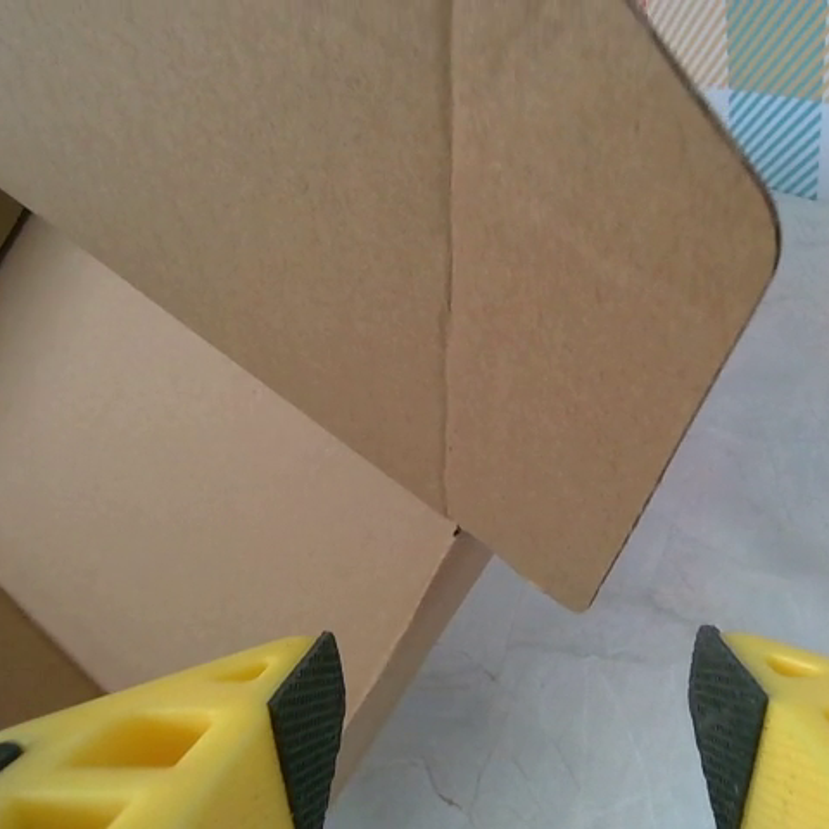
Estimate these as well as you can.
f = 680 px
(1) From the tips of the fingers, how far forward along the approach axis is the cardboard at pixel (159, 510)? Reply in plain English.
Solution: 0.158 m from the fingertips.
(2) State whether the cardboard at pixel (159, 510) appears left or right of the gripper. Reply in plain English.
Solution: Pretty sure it's left.
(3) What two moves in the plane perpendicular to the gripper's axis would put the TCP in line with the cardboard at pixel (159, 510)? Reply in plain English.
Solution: It's 0.142 m to the left and 0.081 m down.
